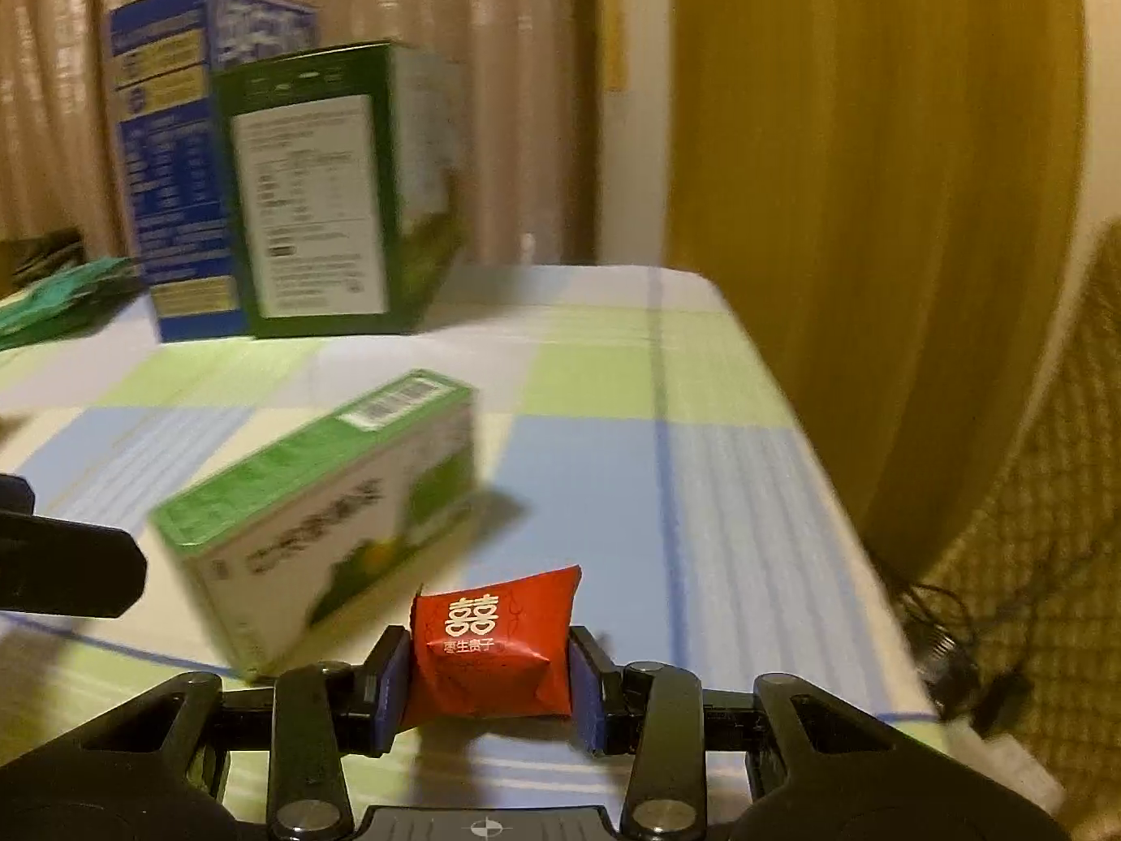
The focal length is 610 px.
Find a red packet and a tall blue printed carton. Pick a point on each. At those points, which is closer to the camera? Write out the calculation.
Red packet: at (493, 645), depth ≈ 13.2 cm
Tall blue printed carton: at (169, 41), depth ≈ 28.9 cm
Depths: 13.2 < 28.9
Answer: red packet
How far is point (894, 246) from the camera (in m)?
0.47
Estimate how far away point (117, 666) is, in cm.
18.5
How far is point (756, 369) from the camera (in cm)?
35.2
